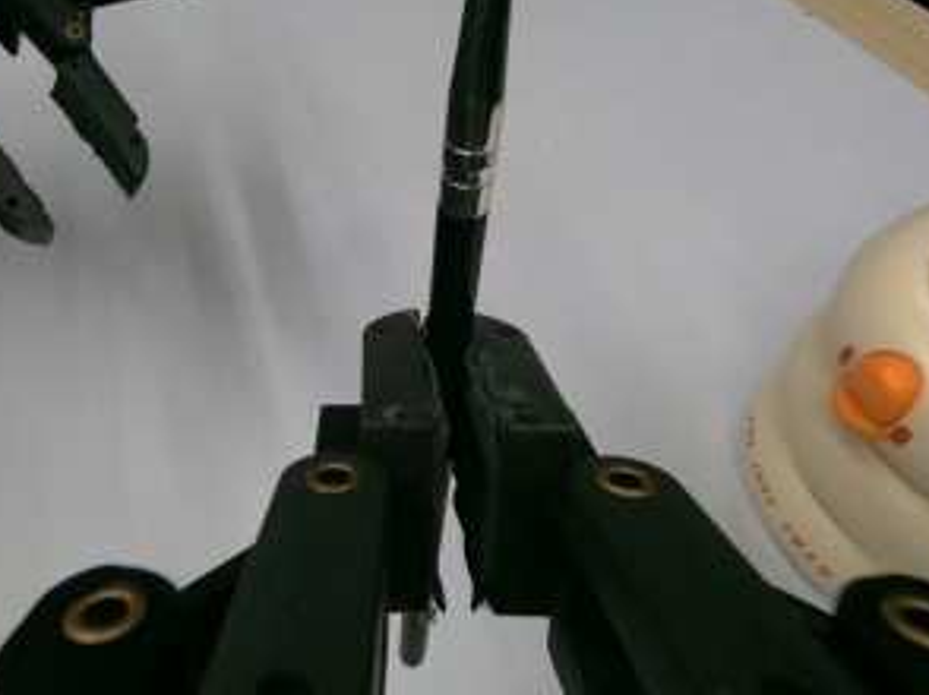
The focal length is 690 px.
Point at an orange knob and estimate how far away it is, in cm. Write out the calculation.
Pixel: (876, 390)
Endpoints: (845, 421), (907, 359)
Span in pixels = √((907 - 845)² + (421 - 359)²) = 88 px
True span ≈ 2.0 cm
Distance = focal length × true span / span in pixels = 690 × 2.0 / 88 = 15.7 cm
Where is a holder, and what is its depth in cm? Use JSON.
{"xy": [917, 396], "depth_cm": 15.2}
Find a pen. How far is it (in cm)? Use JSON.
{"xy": [469, 140], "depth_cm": 7.6}
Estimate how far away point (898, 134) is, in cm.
33.6
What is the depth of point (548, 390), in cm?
8.1
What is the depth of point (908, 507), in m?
0.17
